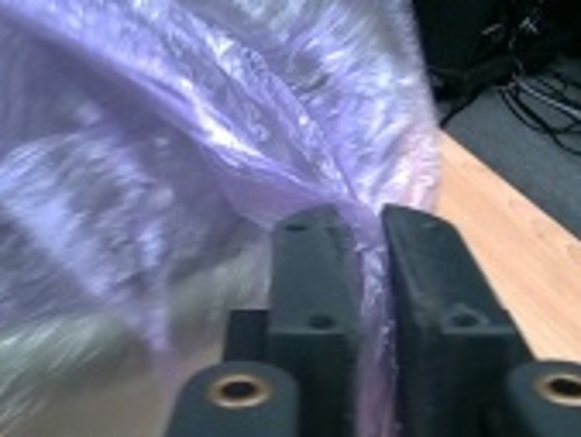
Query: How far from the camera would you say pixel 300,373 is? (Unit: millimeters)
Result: About 76 mm.
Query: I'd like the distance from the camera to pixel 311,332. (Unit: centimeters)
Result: About 7.7 cm.
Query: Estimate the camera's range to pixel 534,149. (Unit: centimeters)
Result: That's 176.6 cm.
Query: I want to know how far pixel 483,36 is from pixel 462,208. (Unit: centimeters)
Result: Close to 134.7 cm.
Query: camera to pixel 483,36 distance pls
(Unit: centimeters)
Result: Its depth is about 171.8 cm.
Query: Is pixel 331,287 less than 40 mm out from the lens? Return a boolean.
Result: False
